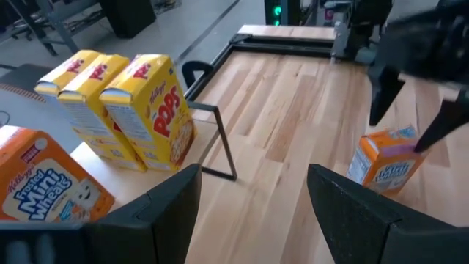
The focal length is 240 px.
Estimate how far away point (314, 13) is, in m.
2.555
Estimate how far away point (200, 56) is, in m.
2.622
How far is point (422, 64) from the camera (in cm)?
22.5
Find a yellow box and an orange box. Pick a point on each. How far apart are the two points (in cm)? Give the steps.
Yellow box: pixel (97, 128), depth ≈ 25.2 cm
Orange box: pixel (386, 161), depth ≈ 30.0 cm
Gap in the image plane ≈ 34.3 cm
Depth gap = 30.0 - 25.2 = 4.8 cm
Total distance = √(gap in the image plane² + depth gap²) = √(34.3² + 4.8²) = 34.6 cm
